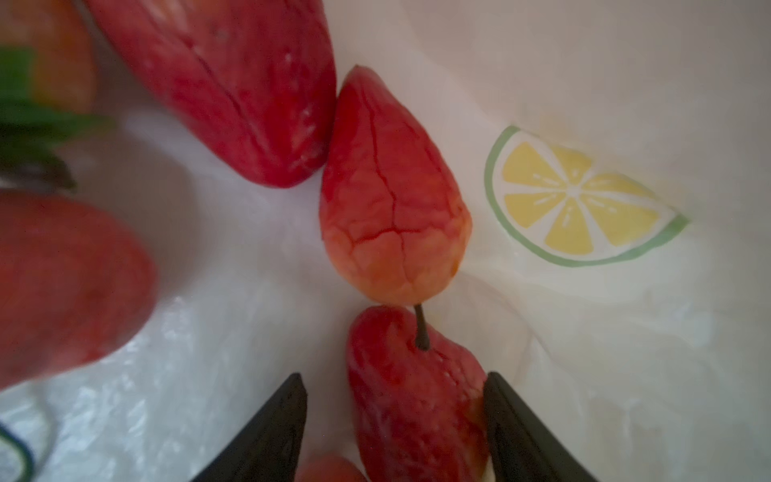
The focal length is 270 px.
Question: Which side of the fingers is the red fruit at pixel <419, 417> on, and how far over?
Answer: Right 8 mm.

